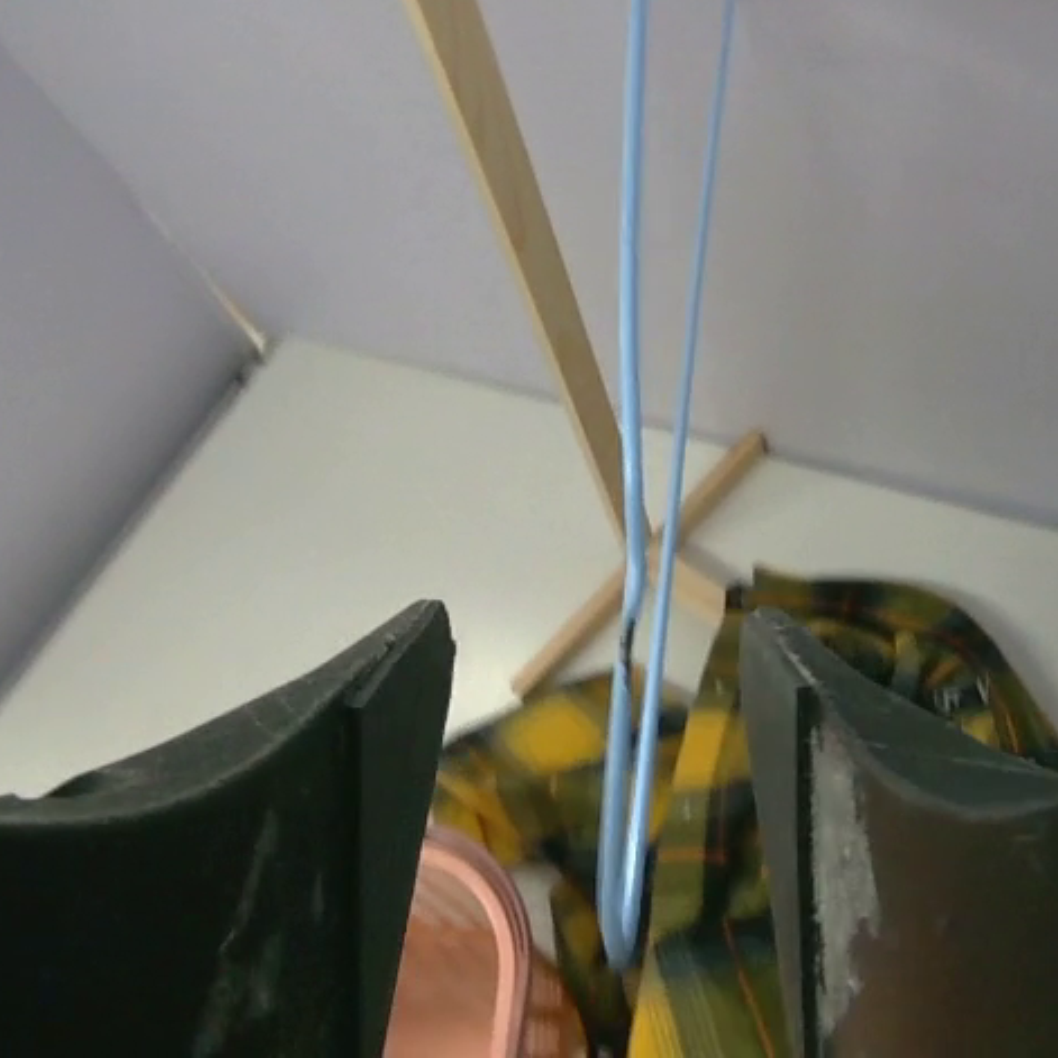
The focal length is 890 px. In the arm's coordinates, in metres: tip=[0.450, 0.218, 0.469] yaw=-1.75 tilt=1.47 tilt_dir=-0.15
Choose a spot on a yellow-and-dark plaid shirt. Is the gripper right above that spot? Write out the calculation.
Yellow-and-dark plaid shirt: pixel (520, 782)
Where the gripper would land: (778, 954)
Error right in the image ≈ -0.144 m
Error up in the image ≈ 0.089 m
Image right, in the arm's axes = (cos(yaw), sin(yaw)) = (cos(-1.75), sin(-1.75)) = (-0.178, -0.984)
Image up, in the arm's axes = (-sin(yaw), cos(yaw)) = (0.984, -0.178)
Move = error right · image right + error up · image up = -0.144 · (-0.178, -0.984) + 0.089 · (0.984, -0.178) = (0.113, 0.126) m
Goal = tip + move = (0.450, 0.218) + (0.113, 0.126) = (0.563, 0.344) m
Length of the move = √(0.113² + 0.126²) = 0.169 m
Lined up (within 0.02 m)? 0.169 ≥ 0.02, so no
